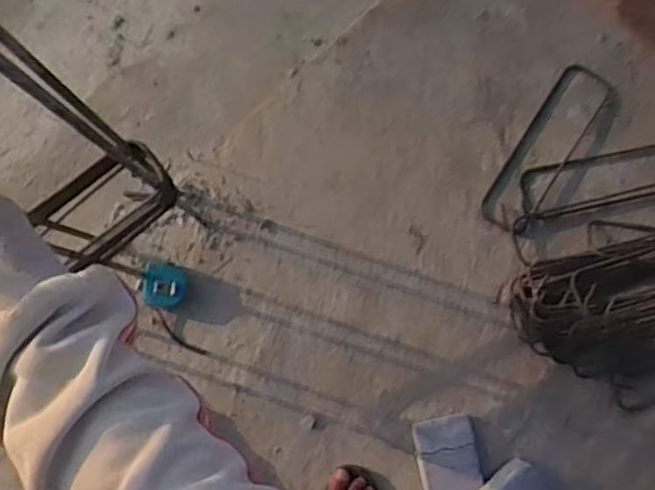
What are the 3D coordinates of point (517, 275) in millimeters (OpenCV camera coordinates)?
(343, 55, 1243)

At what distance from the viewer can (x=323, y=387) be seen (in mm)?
1245

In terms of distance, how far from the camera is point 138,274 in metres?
1.251

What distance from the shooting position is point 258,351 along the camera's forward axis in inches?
49.29

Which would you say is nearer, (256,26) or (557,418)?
(557,418)

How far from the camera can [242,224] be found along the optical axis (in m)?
1.277

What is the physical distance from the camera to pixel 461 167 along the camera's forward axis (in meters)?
1.288

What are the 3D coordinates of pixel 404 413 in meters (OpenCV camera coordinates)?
(0.138, 0.303, 1.235)

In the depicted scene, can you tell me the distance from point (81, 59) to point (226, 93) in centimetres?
29.8

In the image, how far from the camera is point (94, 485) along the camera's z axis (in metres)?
0.314

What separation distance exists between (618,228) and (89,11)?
3.631ft

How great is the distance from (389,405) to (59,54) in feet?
3.056

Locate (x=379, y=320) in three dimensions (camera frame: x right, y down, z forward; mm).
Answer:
(95, 139, 1257)

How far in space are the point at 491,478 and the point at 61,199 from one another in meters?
0.837

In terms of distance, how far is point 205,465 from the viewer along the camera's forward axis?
324 mm

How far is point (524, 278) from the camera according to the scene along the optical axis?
48.58 inches

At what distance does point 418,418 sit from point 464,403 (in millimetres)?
88

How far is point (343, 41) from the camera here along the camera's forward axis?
4.370 feet

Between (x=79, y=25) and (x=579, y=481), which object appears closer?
(x=579, y=481)

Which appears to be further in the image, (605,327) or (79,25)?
(79,25)

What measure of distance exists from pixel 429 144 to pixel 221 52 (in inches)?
17.59
